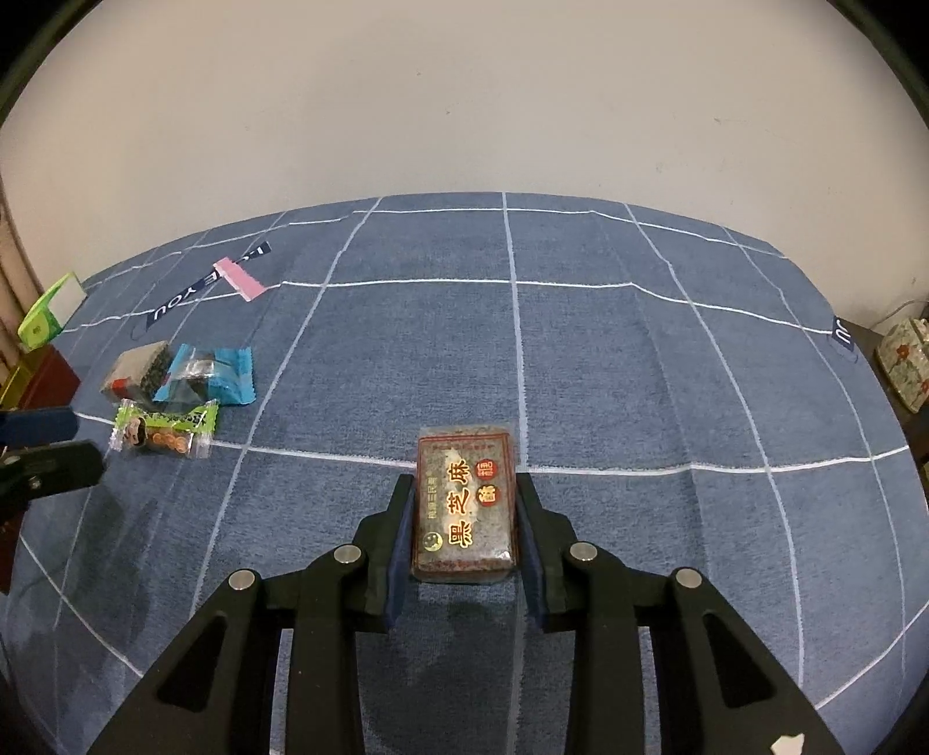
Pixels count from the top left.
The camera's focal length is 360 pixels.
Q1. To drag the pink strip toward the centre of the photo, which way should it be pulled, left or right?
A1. right

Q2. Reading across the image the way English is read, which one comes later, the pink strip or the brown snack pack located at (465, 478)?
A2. the brown snack pack

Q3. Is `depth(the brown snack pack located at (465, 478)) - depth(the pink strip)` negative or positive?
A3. negative

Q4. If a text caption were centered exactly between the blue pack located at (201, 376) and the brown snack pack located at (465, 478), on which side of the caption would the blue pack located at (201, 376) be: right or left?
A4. left

